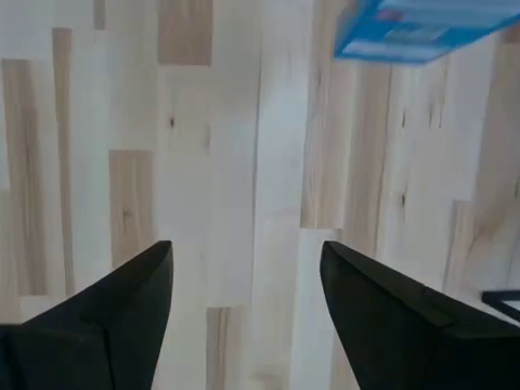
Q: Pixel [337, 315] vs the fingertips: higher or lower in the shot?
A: Pixel [337, 315] is lower in the shot.
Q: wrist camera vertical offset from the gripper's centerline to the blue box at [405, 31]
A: The blue box is 66mm up.
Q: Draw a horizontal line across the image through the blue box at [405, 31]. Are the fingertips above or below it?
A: The fingertips appear below the blue box at [405, 31] in the image.
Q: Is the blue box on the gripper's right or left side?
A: Pretty sure it's right.
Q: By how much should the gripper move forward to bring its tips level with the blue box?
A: Something like 28mm.
